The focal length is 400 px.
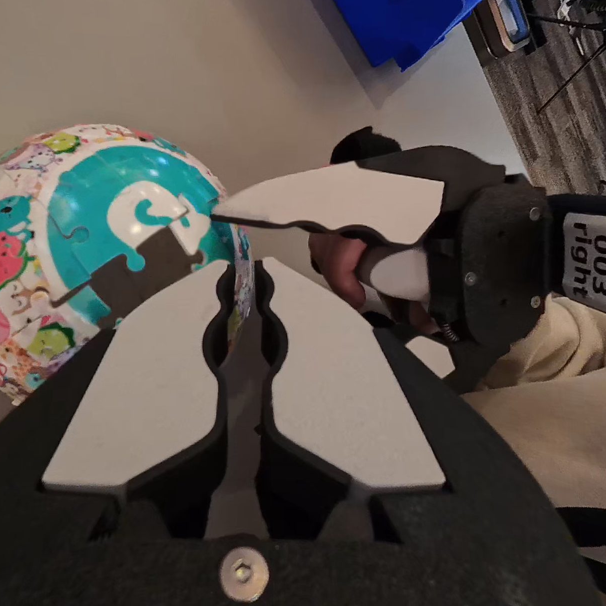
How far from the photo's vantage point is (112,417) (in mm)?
69

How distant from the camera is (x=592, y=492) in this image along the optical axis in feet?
1.032

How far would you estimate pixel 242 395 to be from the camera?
0.958 ft

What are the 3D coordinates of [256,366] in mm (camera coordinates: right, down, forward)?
(-38, 47, 301)

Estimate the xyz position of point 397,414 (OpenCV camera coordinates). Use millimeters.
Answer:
(16, 20, 77)

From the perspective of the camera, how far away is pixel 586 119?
283.8 cm

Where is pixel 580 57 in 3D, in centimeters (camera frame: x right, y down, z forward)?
(177.6, -161.1, 288.3)

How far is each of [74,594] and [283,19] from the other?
427 mm

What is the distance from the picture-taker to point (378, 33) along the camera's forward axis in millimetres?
400

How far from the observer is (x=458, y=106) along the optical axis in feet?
1.728

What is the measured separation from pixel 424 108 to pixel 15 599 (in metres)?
0.534

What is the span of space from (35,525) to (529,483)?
0.245ft

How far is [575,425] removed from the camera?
0.354 meters

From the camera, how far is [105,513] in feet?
0.186

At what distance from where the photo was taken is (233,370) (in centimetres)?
28.9
